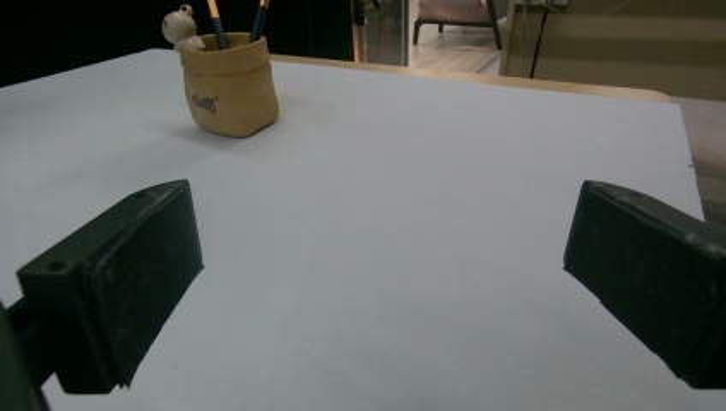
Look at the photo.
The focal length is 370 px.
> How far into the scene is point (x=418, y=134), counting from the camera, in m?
0.324 metres.
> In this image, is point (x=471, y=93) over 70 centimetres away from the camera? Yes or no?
No.
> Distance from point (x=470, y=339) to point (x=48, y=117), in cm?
50.6 centimetres.
